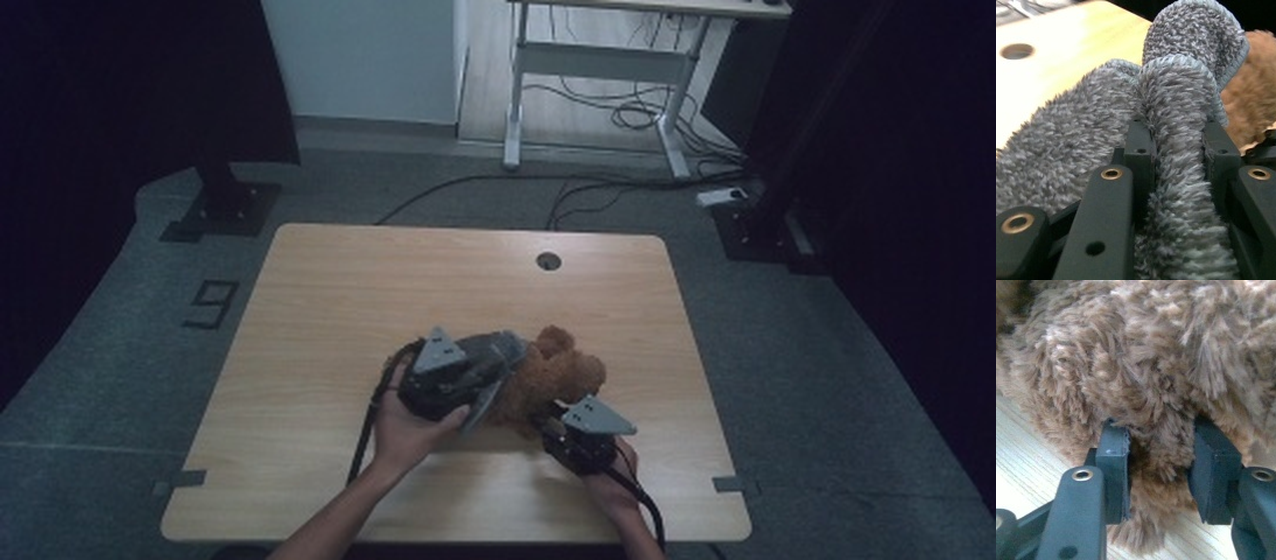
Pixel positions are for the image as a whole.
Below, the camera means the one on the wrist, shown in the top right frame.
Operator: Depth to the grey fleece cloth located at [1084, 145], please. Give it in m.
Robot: ~0.107 m.
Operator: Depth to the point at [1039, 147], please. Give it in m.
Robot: ~0.107 m.
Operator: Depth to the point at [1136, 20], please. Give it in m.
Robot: ~0.508 m.
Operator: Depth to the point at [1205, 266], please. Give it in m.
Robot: ~0.071 m.
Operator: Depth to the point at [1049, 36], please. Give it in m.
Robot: ~0.440 m.
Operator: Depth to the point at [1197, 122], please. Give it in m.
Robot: ~0.096 m.
